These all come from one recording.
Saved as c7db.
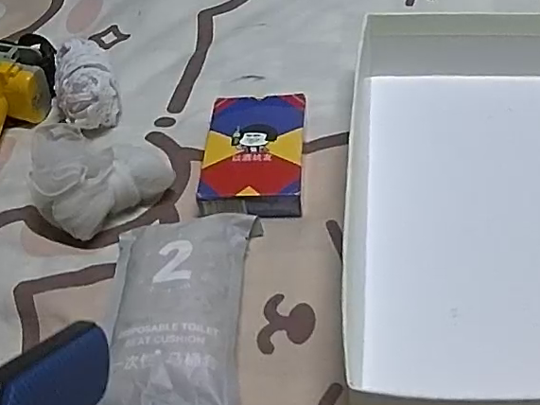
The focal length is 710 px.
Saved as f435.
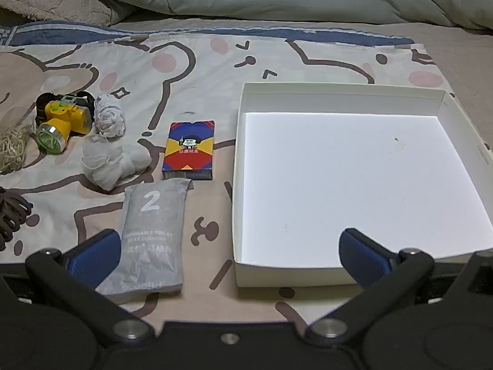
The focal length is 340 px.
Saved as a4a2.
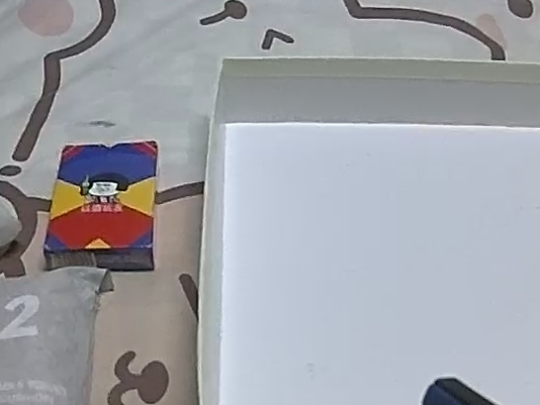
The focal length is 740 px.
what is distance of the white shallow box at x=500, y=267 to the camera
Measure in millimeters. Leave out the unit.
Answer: 385
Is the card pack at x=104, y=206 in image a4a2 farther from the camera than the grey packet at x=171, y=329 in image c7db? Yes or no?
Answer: yes
